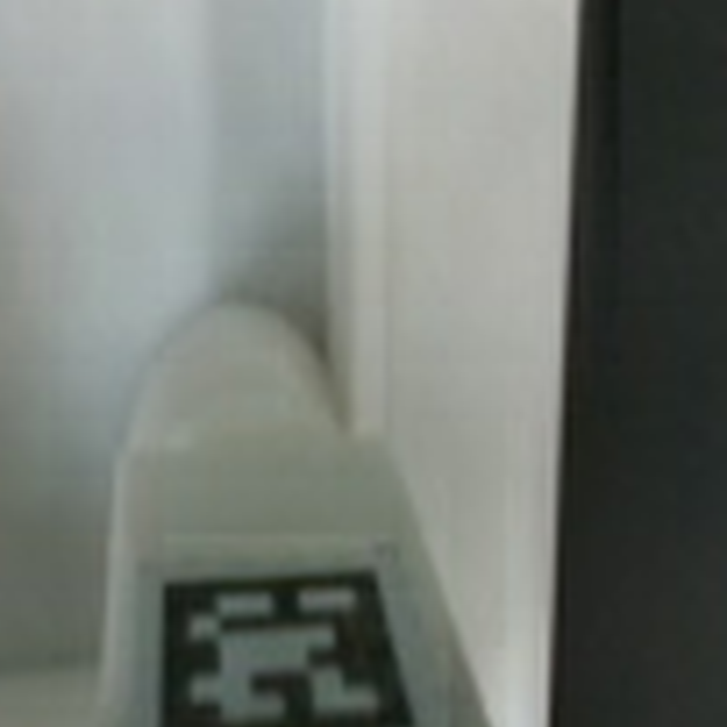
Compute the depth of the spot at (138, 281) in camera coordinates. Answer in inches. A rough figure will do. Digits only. 6
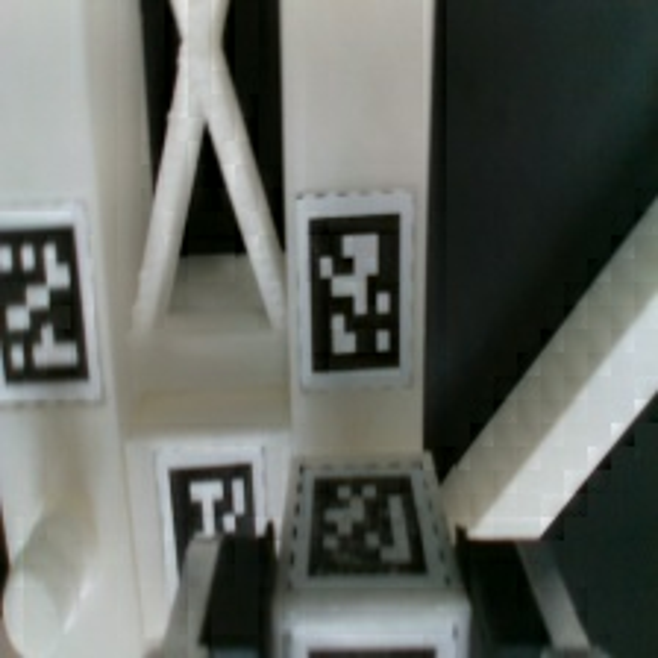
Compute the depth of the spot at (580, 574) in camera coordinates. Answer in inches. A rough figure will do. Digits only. 9
